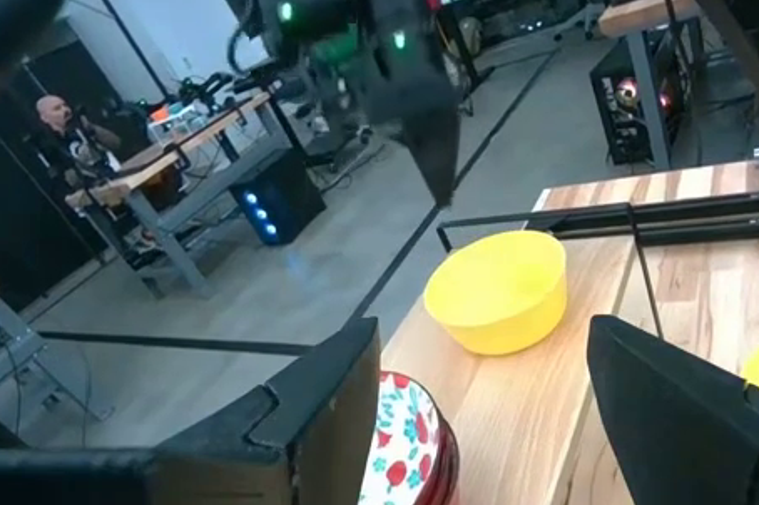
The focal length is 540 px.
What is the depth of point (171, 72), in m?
4.228
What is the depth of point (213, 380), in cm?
253.2
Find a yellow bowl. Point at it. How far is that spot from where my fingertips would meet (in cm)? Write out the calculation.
Where the fingertips would meet: at (490, 344), depth: about 11.0 cm
Yellow bowl: at (497, 285), depth: about 44.2 cm
Ahead = object depth - fingertip depth = 44.2 - 11.0 = 33.2 cm
Right of the fingertips: about 3.7 cm
Down from the fingertips: about 1.0 cm
Straight-line distance = sqrt(ahead^2 + right^2 + down^2) = sqrt(33.2^2 + 3.7^2 + 1.0^2) = 33.4 cm
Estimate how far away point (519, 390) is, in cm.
38.6
